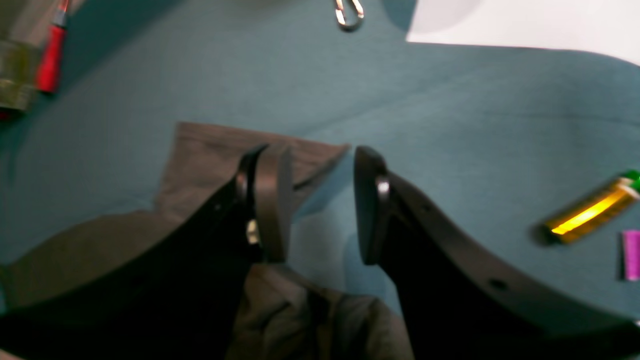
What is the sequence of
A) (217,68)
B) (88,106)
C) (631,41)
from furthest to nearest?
(88,106)
(217,68)
(631,41)

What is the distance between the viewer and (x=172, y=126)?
253mm

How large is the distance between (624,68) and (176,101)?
310 millimetres

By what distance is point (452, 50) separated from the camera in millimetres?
166

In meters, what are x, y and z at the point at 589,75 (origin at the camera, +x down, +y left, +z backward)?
(-0.055, -0.142, -0.142)

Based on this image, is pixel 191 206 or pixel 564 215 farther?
pixel 191 206

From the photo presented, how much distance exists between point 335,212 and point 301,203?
2.7 cm

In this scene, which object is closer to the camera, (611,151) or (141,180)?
(611,151)

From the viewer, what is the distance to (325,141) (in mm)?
197

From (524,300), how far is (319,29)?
0.201m

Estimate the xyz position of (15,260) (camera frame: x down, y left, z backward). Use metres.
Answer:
(0.110, 0.417, -0.366)

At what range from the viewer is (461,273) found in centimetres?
5.7

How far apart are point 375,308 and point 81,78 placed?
392 millimetres

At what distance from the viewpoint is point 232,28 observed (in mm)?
226

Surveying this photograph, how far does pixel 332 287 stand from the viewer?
0.649ft

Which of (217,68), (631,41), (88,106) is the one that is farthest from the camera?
(88,106)

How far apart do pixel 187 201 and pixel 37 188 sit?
26.1 cm

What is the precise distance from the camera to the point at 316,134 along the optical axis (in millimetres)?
199

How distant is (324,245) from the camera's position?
0.653ft

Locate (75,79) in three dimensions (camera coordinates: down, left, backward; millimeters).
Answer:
(-117, 286, -315)

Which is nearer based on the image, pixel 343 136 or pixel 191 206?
pixel 343 136

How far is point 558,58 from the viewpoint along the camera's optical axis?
0.147m

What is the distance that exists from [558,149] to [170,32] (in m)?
0.314
